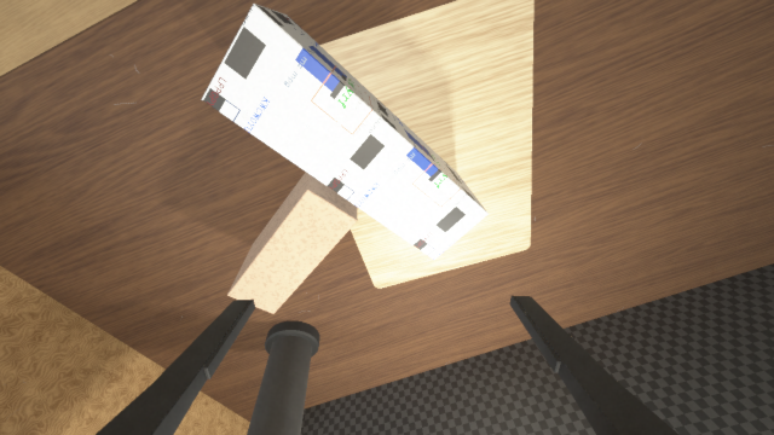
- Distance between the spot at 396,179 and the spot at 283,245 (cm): 13.1
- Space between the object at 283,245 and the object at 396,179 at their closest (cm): 1.6
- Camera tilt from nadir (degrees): 33
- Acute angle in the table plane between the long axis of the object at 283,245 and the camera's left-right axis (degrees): 50
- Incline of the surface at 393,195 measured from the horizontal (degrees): 0
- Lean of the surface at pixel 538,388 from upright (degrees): 0
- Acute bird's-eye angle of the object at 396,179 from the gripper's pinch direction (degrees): 42
